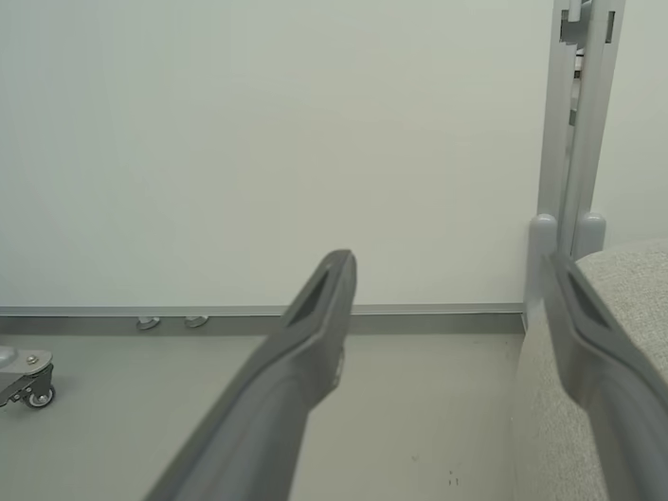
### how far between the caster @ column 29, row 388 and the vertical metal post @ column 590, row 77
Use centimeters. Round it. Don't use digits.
eighty-eight centimetres

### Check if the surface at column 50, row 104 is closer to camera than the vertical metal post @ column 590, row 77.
no

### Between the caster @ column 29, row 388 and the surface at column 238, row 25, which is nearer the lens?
the surface at column 238, row 25

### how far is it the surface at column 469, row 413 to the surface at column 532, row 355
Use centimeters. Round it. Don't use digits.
twenty-nine centimetres

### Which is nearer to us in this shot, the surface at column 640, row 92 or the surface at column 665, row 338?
the surface at column 665, row 338

